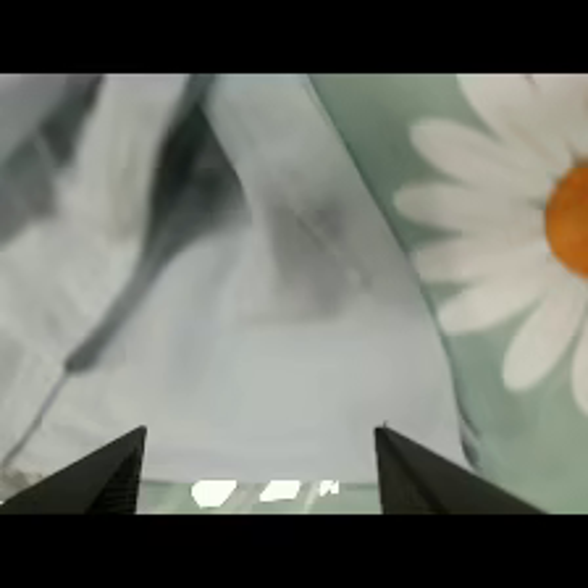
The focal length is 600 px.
(1) At what distance from the camera does pixel column 479, row 347 appear?
1) 0.13 metres 2) 0.20 metres
Solution: 2) 0.20 metres
(2) Please report the distance between the lens and pixel column 332, row 479.
1) 0.41 metres 2) 0.64 metres 3) 0.27 metres 4) 0.17 metres
Solution: 3) 0.27 metres
(3) At what distance from the camera does pixel column 515, row 255 appear?
1) 0.19 metres 2) 0.34 metres
Solution: 1) 0.19 metres
(4) Estimate the distance between the camera and pixel column 500, row 284.
1) 0.09 metres 2) 0.19 metres 3) 0.90 metres 4) 0.41 metres
Solution: 2) 0.19 metres
